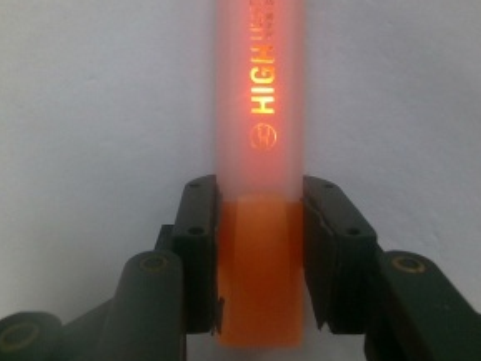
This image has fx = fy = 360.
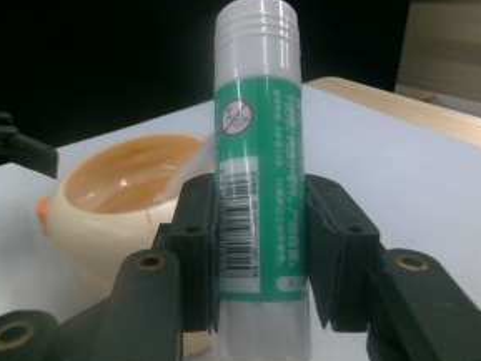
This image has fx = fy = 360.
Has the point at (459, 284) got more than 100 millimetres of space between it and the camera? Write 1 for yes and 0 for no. 1
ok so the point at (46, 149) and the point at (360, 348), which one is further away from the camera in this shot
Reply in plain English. Of the point at (46, 149) and the point at (360, 348), the camera is farther from the point at (46, 149).
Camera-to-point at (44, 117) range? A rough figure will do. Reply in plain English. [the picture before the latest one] From where the picture was taken, the point at (44, 117) is about 108 millimetres away.
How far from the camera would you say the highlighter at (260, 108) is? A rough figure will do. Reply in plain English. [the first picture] Relative to the camera, the highlighter at (260, 108) sits at a depth of 81 millimetres.
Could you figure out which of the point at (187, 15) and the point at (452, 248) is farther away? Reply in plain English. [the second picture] Out of the point at (187, 15) and the point at (452, 248), the one further from the camera is the point at (187, 15).
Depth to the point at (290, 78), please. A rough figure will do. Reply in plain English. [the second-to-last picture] The camera's distance to the point at (290, 78) comes out to 81 millimetres.
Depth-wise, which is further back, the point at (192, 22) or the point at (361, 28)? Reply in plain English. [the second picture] Measured from the camera, the farther of the point at (192, 22) and the point at (361, 28) is the point at (361, 28).
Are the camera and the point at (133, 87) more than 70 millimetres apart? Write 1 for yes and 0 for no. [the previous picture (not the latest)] 1
